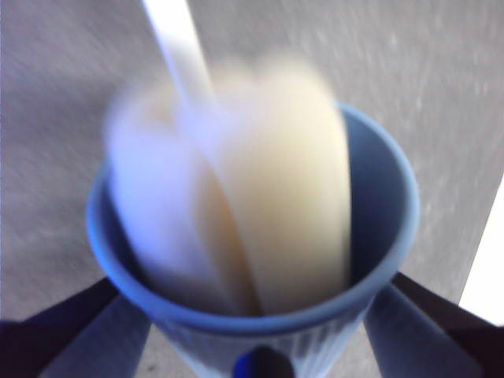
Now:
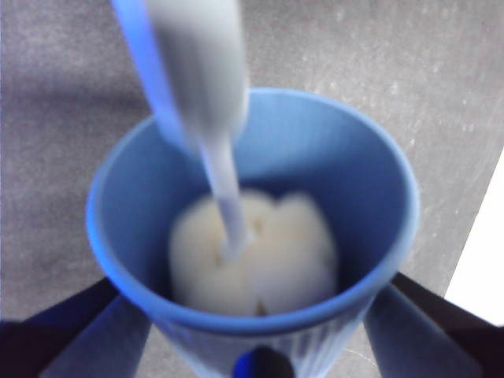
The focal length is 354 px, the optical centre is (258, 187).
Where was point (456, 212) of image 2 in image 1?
[475, 182]
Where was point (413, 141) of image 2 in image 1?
[419, 103]
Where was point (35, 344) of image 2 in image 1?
on the gripper
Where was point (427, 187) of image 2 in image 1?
[440, 154]
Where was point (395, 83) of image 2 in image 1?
[394, 36]
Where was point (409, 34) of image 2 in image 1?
out of view
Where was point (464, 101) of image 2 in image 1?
[474, 58]
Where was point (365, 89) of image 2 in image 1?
[358, 42]
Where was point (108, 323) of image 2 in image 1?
on the gripper
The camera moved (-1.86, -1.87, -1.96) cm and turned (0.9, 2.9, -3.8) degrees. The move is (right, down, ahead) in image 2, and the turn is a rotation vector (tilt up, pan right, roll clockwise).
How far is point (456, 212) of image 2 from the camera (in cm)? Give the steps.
Same point in image 1: (475, 182)
Lens distortion: small
Without the rotation = (475, 182) rotated by (-0.9, -2.9, 3.8) degrees = (451, 201)
Shift in y = 201 − 212 = -11 px
Pixels from centre = 201 − 187 = 14 px
Depth = (focal length × move down − pixels from centre × move ahead) ÷ shift = (354 × (-1.87) − 14 × (-1.96)) ÷ (-11) = (-661.98 − (-27.44)) ÷ (-11) = -634.54 ÷ (-11) = 57.7 cm
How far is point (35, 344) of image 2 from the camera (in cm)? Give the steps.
Same point in image 1: it moves with the camera, so can't triangulate
Depth ≈ 5.4 cm
